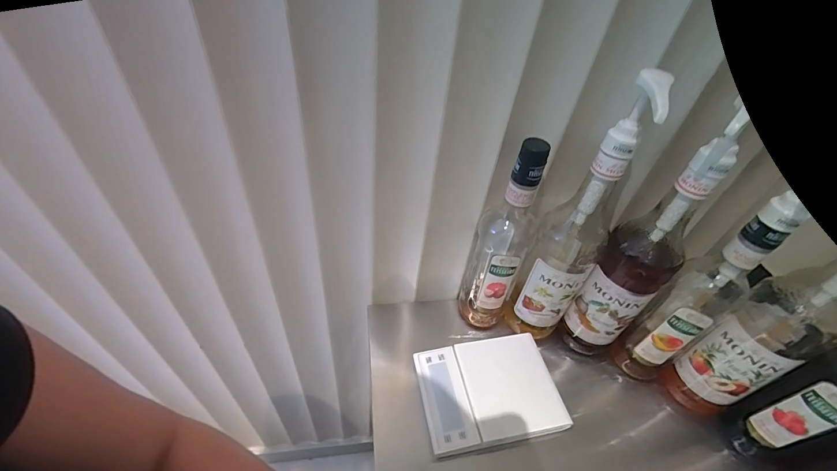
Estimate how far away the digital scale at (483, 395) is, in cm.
49.1
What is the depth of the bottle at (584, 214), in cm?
45.3
